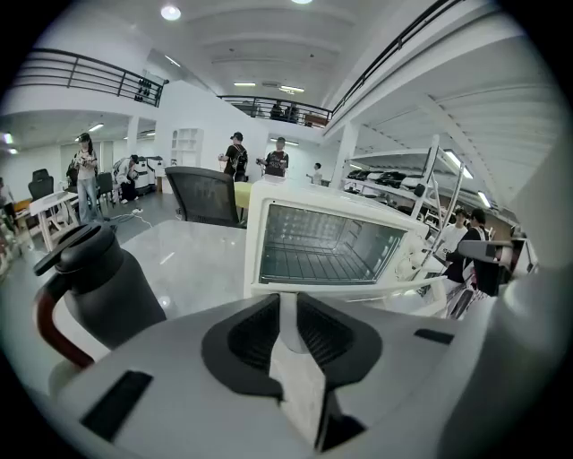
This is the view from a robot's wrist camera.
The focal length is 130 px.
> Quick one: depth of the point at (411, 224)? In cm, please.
23.2 cm
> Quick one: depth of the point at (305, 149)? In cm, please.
480.4 cm
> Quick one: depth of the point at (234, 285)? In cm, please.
33.1 cm
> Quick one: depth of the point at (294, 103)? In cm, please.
383.7 cm
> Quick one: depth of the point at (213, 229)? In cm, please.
57.2 cm
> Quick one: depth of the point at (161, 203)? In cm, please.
246.4 cm
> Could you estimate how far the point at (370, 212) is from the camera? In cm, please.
21.0 cm
